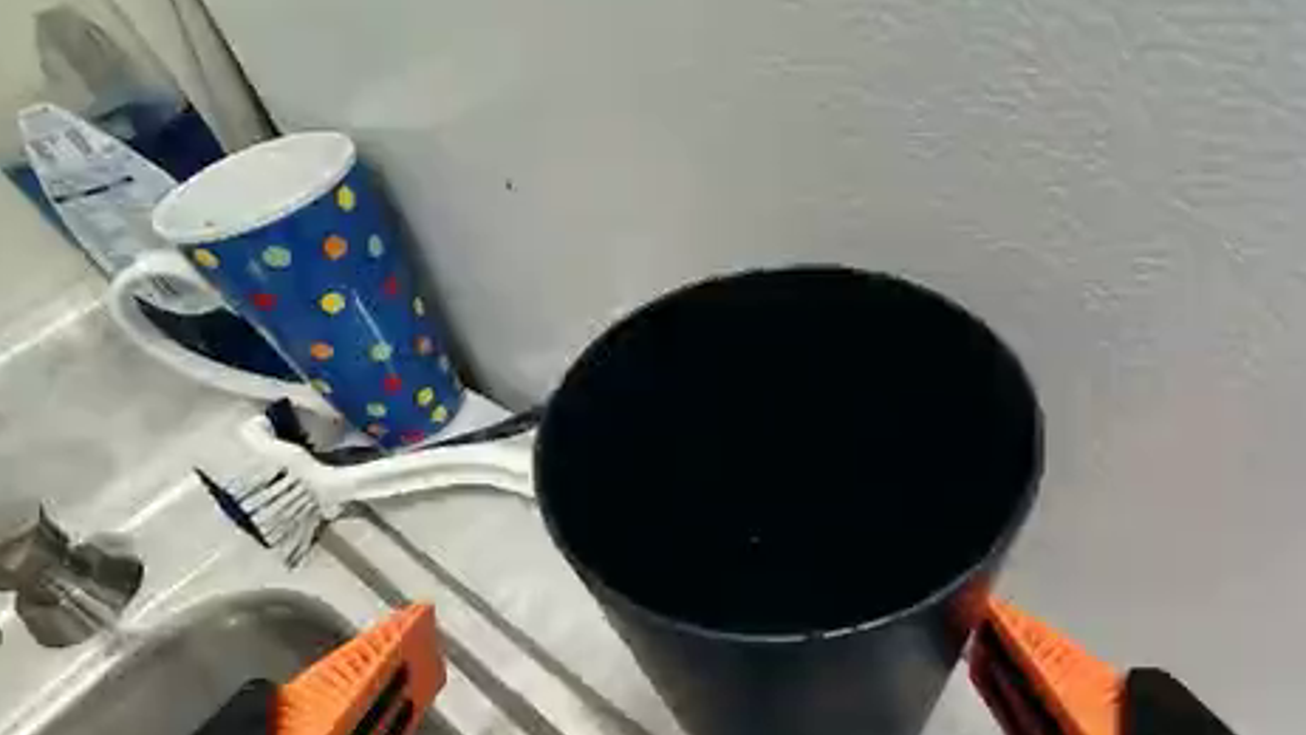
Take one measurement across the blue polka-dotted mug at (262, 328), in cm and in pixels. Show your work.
Real size: about 12.5 cm
Edge pixels: (180, 370), (405, 258)
Apparent size = sqrt((405 - 180)^2 + (370 - 258)^2) = 251 px
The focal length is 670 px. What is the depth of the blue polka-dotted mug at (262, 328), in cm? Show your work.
Distance from the camera = focal length * real size / apparent size = 670 * 12.5 / 251 = 33.4 cm
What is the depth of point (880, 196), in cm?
15.3
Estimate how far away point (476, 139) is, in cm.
24.5
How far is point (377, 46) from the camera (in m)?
0.246
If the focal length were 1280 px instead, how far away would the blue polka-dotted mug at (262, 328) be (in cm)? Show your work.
Distance from the camera = focal length * real size / apparent size = 1280 * 12.5 / 251 = 63.7 cm
